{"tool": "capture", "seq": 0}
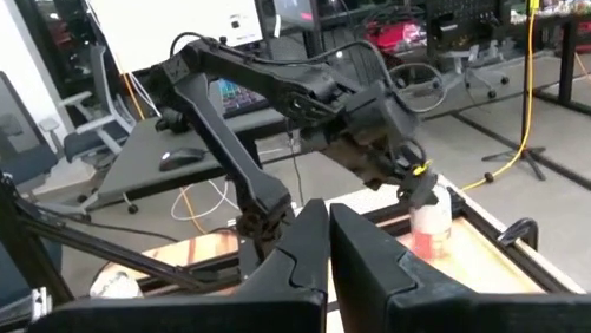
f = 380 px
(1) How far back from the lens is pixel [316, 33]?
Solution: Close to 1.04 meters.
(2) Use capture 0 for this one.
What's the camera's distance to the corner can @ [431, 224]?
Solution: Its depth is about 0.62 meters.
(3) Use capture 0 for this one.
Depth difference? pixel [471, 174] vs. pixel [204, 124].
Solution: By about 1.77 meters.
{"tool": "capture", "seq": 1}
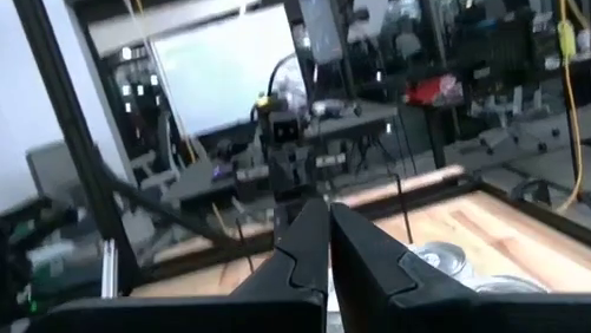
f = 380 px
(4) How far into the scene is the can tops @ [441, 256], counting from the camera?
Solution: About 0.29 meters from the camera.
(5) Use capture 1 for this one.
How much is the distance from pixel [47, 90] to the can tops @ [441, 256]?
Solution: 0.71 meters or so.
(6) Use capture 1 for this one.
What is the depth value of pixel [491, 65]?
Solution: Depth: 2.22 meters.
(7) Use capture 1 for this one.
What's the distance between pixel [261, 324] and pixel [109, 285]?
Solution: 0.78 meters or so.
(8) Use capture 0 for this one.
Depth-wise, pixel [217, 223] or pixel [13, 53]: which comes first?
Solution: Pixel [217, 223], by the look of it.
